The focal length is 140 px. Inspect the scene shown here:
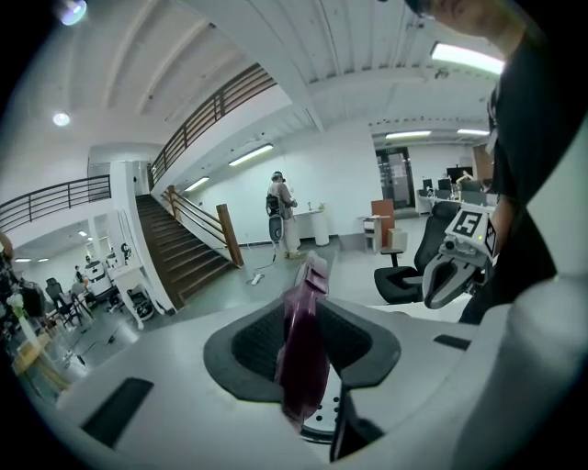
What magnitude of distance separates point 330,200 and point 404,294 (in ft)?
7.73

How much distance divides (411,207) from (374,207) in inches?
113.73

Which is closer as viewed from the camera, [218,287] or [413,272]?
[413,272]

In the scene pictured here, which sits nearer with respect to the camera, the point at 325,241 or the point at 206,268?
the point at 206,268

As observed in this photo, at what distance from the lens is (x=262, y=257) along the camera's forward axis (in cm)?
289.5

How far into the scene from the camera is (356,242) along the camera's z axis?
2.82m

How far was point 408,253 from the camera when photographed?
2064mm

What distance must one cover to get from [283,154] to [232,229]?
202.2 cm

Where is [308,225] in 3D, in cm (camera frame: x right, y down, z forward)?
(25.3, -17.8, 317.2)

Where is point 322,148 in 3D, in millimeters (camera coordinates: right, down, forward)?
(520, -1792, 2624)

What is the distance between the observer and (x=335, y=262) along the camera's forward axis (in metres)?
2.23

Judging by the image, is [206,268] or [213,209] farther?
[213,209]

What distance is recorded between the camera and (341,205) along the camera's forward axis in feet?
9.33

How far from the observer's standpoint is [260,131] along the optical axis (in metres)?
2.34

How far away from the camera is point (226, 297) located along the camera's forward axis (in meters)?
1.64

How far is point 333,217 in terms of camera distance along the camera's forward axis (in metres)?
2.97

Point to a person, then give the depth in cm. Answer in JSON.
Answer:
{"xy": [277, 207], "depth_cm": 233.7}

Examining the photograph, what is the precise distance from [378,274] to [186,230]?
12.736 ft
